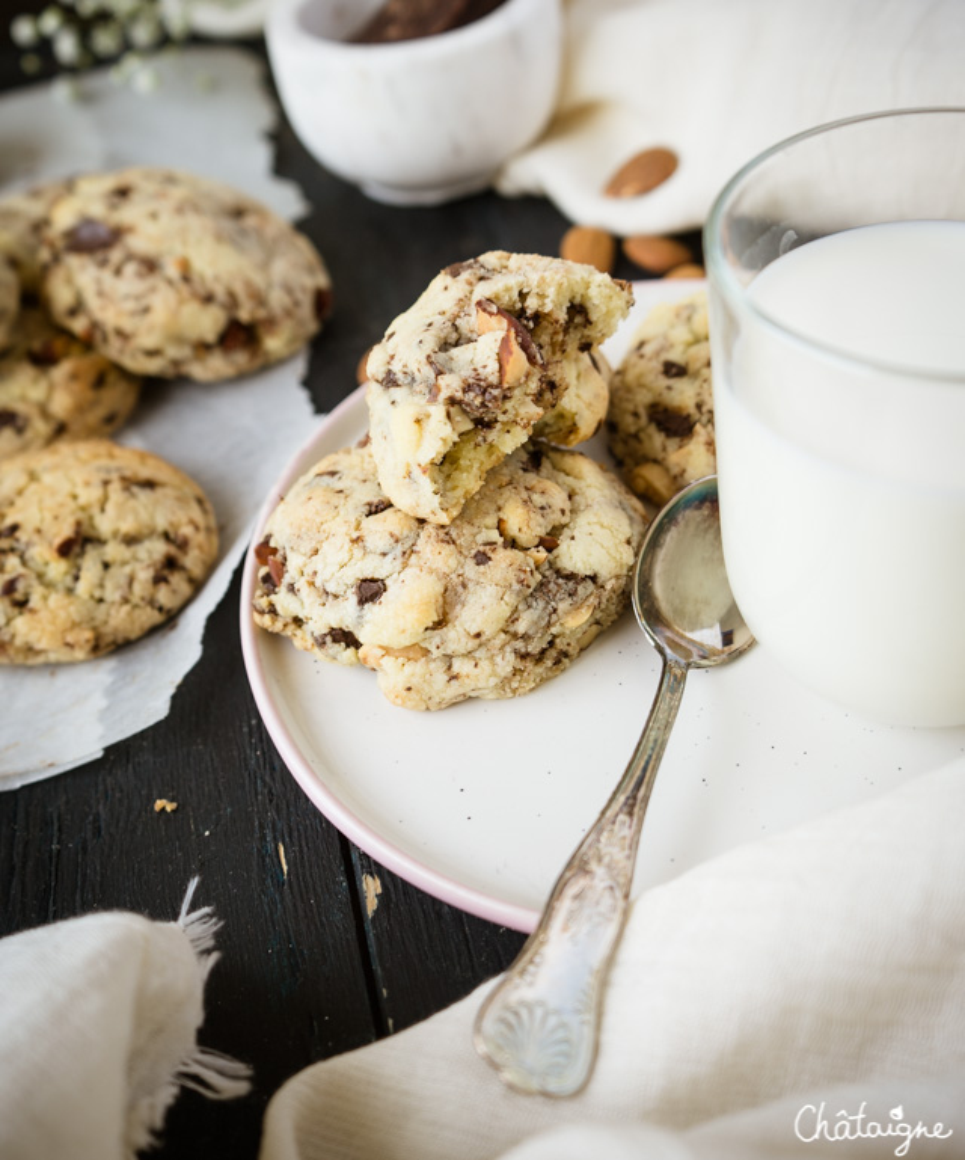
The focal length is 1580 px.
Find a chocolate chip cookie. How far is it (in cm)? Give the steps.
Position in the image: (451, 575)
Edges: (258, 587), (632, 560)
Span in the image = sqrt((632 - 258)^2 + (587 - 560)^2) = 375 px
Real span ≈ 7.8 cm
Depth = focal length * real span / span in the image = 1580 * 7.8 / 375 = 32.9 cm
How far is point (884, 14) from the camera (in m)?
0.436
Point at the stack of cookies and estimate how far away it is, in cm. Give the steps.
Position in the image: (463, 495)
Edges: (382, 690), (563, 264)
Span in the image = sqrt((563 - 382)^2 + (690 - 264)^2) = 463 px
Real span ≈ 9.5 cm
Depth = focal length * real span / span in the image = 1580 * 9.5 / 463 = 32.4 cm
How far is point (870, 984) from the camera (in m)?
0.276
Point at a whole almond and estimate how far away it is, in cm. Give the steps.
Position in the image: (641, 172)
Edges: (605, 193), (676, 154)
Span in the image = sqrt((676 - 605)^2 + (193 - 154)^2) = 81 px
Real span ≈ 2.5 cm
Depth = focal length * real span / span in the image = 1580 * 2.5 / 81 = 48.8 cm
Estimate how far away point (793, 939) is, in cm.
27.7
